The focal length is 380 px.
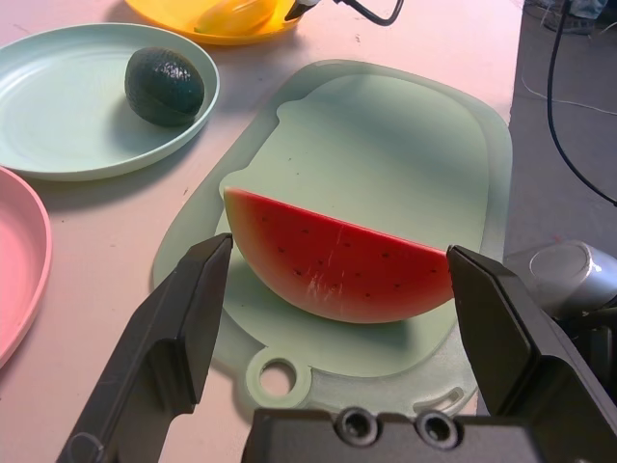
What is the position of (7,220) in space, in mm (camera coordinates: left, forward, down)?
(197, 247, -9)

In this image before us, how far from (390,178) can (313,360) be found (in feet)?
0.52

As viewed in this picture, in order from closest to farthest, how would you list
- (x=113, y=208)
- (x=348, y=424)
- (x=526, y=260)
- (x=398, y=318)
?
(x=348, y=424)
(x=398, y=318)
(x=113, y=208)
(x=526, y=260)

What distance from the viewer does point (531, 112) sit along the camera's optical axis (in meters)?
1.59

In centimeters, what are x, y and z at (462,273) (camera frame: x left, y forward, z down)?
(-4.6, 11.4, 1.2)

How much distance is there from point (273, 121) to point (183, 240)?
0.461 feet

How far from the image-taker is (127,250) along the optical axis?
0.24 meters

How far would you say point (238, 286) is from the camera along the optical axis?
229 mm

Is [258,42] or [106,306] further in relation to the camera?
[258,42]

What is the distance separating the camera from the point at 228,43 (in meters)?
0.39

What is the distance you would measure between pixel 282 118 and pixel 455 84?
18.6 cm

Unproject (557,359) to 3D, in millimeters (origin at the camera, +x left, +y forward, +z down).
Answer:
(-50, 75, 25)

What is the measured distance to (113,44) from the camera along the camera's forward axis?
36.3 centimetres

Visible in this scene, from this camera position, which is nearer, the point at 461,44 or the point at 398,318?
the point at 398,318

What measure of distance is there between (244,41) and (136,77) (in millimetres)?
147

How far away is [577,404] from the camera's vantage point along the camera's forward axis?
0.07 meters

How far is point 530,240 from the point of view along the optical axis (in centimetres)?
117.8

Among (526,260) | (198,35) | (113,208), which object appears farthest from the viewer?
(526,260)

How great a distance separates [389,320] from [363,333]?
21 millimetres

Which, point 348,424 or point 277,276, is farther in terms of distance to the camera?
point 277,276

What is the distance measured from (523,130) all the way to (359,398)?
5.362 ft

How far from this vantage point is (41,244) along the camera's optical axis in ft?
0.73

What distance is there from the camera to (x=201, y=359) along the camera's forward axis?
9.2 centimetres
